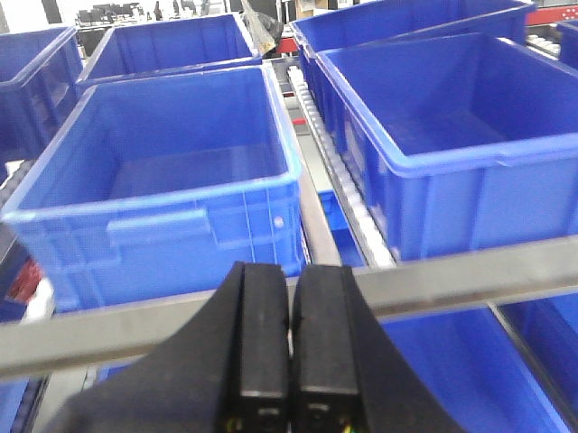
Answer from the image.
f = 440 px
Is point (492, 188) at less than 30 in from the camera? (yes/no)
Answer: yes
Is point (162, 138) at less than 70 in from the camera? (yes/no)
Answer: yes
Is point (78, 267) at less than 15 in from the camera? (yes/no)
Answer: no
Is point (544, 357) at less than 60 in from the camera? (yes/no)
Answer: yes
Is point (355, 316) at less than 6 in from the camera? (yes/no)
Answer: yes
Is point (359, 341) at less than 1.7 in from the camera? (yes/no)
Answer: no
